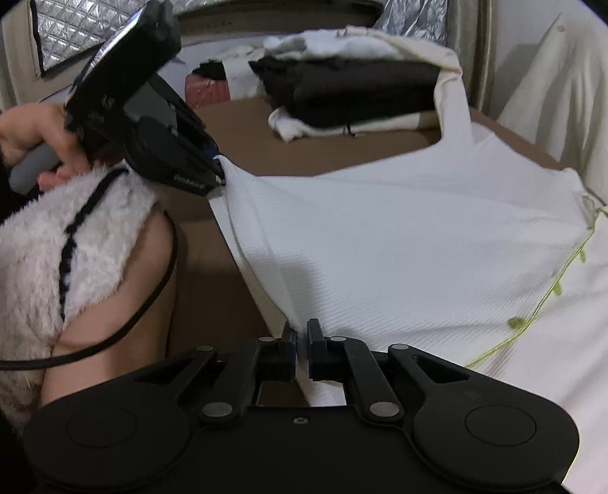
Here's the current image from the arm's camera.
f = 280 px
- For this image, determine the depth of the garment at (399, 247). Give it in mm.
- Close to 228 millimeters.
